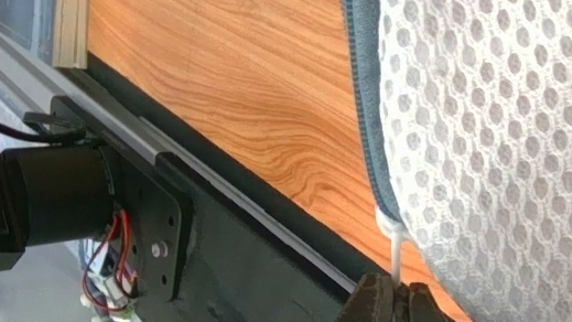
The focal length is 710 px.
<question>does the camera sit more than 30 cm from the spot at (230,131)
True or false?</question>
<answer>true</answer>
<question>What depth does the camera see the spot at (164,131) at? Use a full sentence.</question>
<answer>Looking through the camera, the spot at (164,131) is about 18.0 in away.</answer>
